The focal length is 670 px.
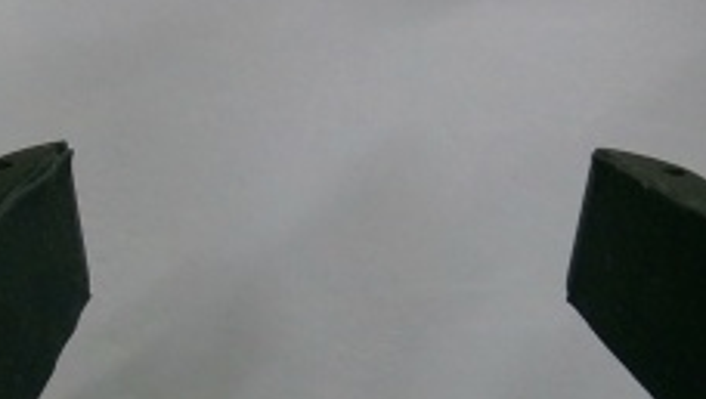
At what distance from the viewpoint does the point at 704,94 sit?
8.02 inches

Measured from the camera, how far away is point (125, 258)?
0.14m

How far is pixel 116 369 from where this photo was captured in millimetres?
131

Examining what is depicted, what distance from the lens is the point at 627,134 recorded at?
190 millimetres

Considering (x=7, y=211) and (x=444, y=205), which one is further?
(x=444, y=205)

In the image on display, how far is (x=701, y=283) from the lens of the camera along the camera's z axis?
85 mm

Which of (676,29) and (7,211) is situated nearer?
(7,211)

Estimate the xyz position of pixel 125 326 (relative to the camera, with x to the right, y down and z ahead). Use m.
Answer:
(-0.048, 0.027, 0.136)

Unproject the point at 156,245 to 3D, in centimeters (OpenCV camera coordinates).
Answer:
(-4.4, 1.0, 14.6)

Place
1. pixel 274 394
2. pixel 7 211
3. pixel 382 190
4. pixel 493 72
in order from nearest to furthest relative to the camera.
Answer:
pixel 7 211 → pixel 274 394 → pixel 382 190 → pixel 493 72

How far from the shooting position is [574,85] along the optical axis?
195 millimetres

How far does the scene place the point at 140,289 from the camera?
140 mm

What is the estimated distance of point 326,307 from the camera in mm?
148

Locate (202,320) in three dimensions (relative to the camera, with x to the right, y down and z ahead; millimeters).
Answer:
(-32, 26, 140)

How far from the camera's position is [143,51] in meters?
0.17

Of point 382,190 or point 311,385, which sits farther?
point 382,190

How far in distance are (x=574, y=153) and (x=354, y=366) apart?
0.278 ft

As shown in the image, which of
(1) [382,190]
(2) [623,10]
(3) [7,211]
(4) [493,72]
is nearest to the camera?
(3) [7,211]

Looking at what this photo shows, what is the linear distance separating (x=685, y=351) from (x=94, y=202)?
118 millimetres

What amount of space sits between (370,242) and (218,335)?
4.2 cm

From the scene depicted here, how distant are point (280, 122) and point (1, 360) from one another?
4.07 inches

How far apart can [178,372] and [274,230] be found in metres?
0.04

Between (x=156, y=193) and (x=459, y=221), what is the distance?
0.238ft
